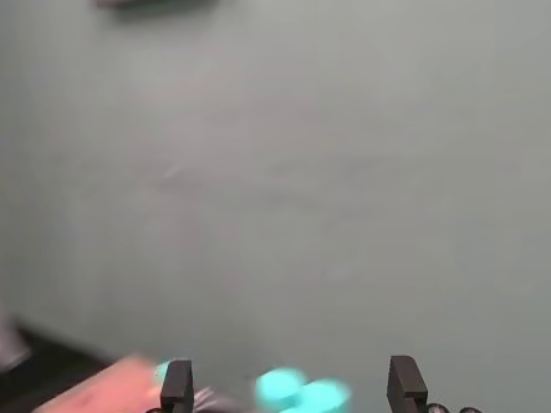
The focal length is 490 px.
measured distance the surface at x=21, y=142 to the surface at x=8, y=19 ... 31.3cm
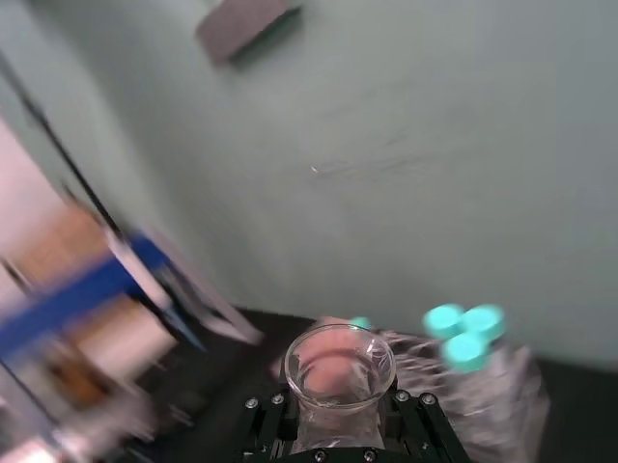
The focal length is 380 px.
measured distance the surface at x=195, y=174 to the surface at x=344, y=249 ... 51.7cm
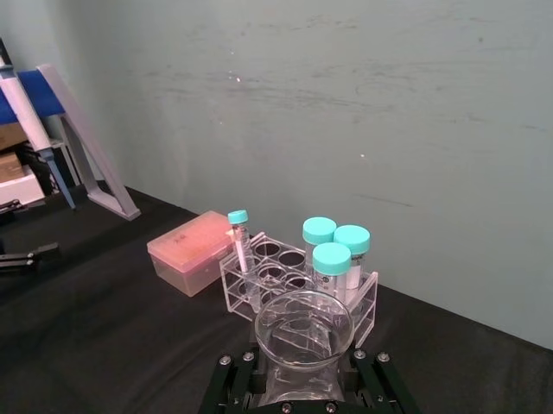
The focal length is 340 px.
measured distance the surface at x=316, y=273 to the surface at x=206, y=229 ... 22.9cm
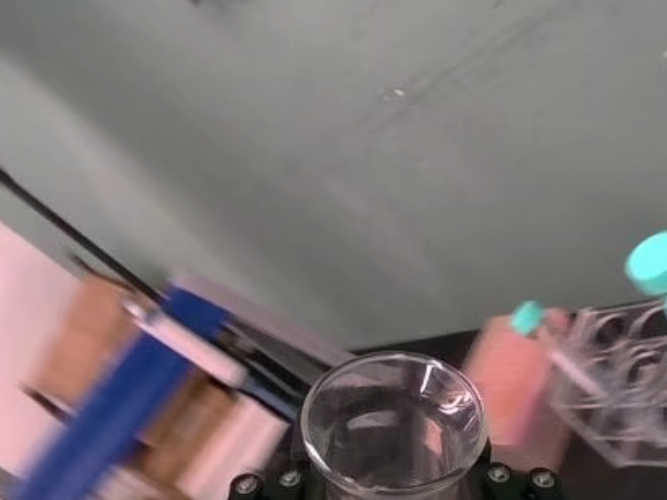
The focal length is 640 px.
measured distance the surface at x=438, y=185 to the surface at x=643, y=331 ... 52.3cm
